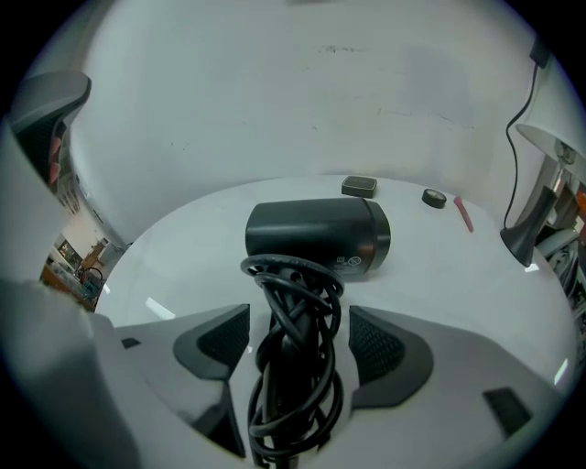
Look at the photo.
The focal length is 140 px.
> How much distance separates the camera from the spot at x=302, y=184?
Maybe 0.352 m.
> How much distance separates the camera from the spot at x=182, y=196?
Maybe 0.530 m.
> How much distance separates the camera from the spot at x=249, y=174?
Maybe 0.410 m.
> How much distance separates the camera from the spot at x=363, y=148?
Maybe 0.296 m.
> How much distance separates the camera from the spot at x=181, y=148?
Maybe 0.376 m.
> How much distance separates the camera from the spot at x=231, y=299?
Maybe 0.164 m.
